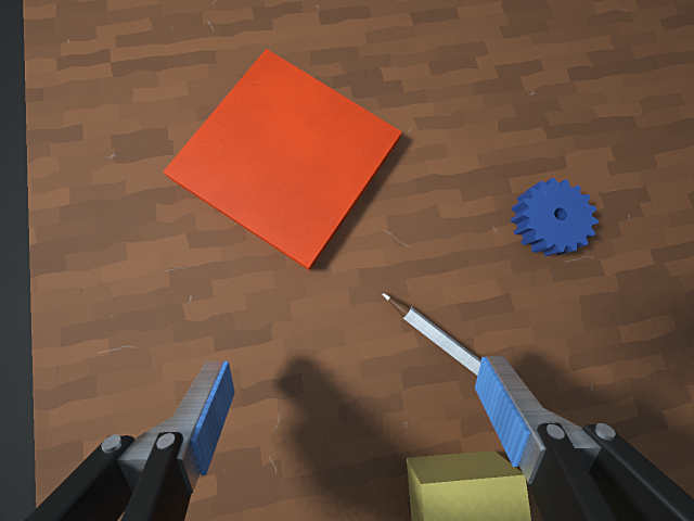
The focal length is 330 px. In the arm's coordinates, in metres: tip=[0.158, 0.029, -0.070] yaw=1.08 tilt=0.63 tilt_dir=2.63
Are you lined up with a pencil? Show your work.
Pencil: at (437, 335)
Spot straight below the gripper: (351, 365)
Error right in the image: about 0.040 m
Error up in the image: about 0.014 m
Image right, in the arm's axes = (cos(yaw), sin(yaw)) = (cos(1.08), sin(1.08)) = (0.471, 0.882)
Image up, in the arm's axes = (-sin(yaw), cos(yaw)) = (-0.882, 0.471)
Move = error right * image right + error up * image up = 0.040 * (0.471, 0.882) + 0.014 * (-0.882, 0.471) = (0.006, 0.042) m
Target = tip + move = (0.158, 0.029) + (0.006, 0.042) = (0.164, 0.071) m
Distance to move = sqrt(0.006^2 + 0.042^2) = 0.042 m
Lined up (within 0.02 m)? 0.042 >= 0.02, so no
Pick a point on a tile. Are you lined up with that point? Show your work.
Tile: at (284, 157)
Spot straight below the gripper: (351, 365)
Error right in the image: about -0.034 m
Error up in the image: about 0.103 m
Image right, in the arm's axes = (cos(yaw), sin(yaw)) = (cos(1.08), sin(1.08)) = (0.471, 0.882)
Image up, in the arm's axes = (-sin(yaw), cos(yaw)) = (-0.882, 0.471)
Move = error right * image right + error up * image up = -0.034 * (0.471, 0.882) + 0.103 * (-0.882, 0.471) = (-0.107, 0.019) m
Target = tip + move = (0.158, 0.029) + (-0.107, 0.019) = (0.051, 0.048) m
Distance to move = sqrt((-0.107)^2 + 0.019^2) = 0.109 m
Lined up (within 0.02 m)? 0.109 >= 0.02, so no
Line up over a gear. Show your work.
Gear: at (543, 221)
Spot straight below the gripper: (351, 365)
Error right in the image: about 0.097 m
Error up in the image: about 0.069 m
Image right, in the arm's axes = (cos(yaw), sin(yaw)) = (cos(1.08), sin(1.08)) = (0.471, 0.882)
Image up, in the arm's axes = (-sin(yaw), cos(yaw)) = (-0.882, 0.471)
Move = error right * image right + error up * image up = 0.097 * (0.471, 0.882) + 0.069 * (-0.882, 0.471) = (-0.015, 0.118) m
Target = tip + move = (0.158, 0.029) + (-0.015, 0.118) = (0.143, 0.147) m
Distance to move = sqrt((-0.015)^2 + 0.118^2) = 0.119 m
Lined up already (within 0.02 m)? 0.119 >= 0.02, so no
